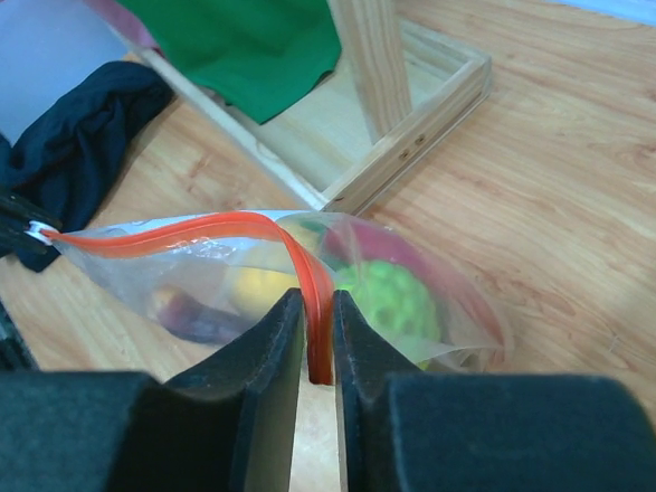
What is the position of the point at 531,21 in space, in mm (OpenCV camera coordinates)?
(241, -265, 503)

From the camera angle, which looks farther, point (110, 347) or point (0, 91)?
point (0, 91)

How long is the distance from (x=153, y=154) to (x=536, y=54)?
492 millimetres

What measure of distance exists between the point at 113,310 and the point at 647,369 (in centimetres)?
50.7

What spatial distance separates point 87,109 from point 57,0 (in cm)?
25.5

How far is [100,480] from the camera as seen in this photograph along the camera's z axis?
3.0 centimetres

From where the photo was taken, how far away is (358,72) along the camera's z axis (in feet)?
1.160

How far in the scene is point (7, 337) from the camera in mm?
517

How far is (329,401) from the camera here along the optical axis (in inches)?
14.71

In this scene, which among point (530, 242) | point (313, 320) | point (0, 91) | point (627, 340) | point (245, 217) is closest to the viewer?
point (313, 320)

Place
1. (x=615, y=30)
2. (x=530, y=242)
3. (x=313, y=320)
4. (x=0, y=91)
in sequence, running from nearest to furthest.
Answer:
(x=313, y=320), (x=530, y=242), (x=615, y=30), (x=0, y=91)

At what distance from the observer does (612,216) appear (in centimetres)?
37.4

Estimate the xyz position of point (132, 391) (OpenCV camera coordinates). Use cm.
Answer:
(-1.5, 1.1, 3.4)

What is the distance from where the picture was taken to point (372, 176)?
0.421m

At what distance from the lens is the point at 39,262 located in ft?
1.774

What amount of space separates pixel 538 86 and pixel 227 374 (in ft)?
1.615

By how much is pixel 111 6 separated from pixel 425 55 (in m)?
0.399

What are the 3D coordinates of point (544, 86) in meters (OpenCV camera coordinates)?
(0.233, -0.171, 0.457)

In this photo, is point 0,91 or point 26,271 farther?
point 0,91

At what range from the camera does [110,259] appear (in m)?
0.216

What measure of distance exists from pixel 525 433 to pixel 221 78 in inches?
23.14

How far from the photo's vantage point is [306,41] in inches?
22.04

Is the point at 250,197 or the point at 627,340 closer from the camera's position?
the point at 627,340
